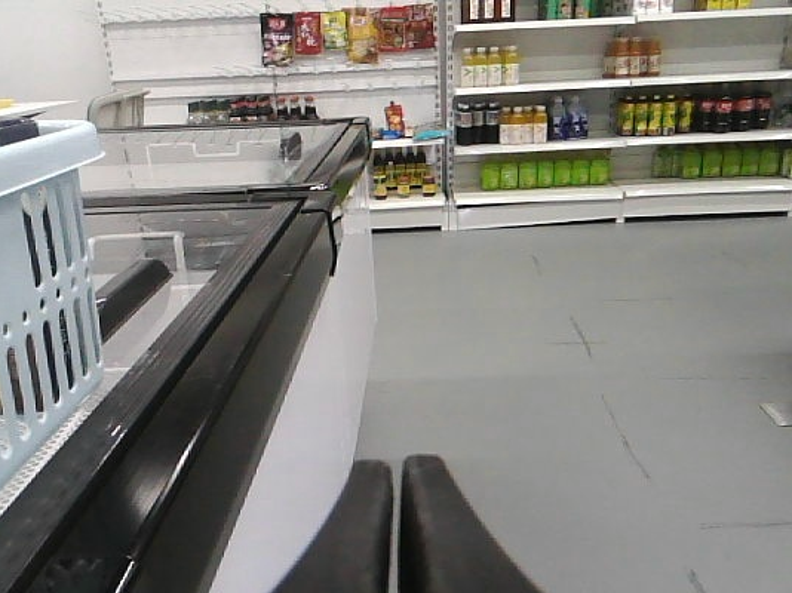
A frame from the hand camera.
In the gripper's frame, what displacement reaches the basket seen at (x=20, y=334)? 17.0 cm to the left, then 5.7 cm down, then 21.4 cm forward
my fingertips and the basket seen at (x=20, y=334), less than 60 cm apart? yes
